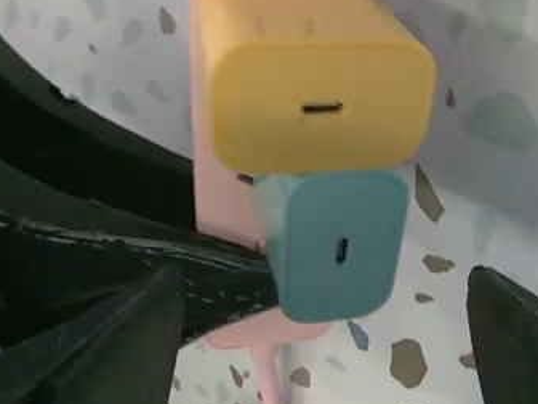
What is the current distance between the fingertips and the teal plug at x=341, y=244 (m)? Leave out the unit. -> 0.018
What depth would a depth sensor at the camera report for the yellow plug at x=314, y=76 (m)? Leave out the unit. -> 0.109
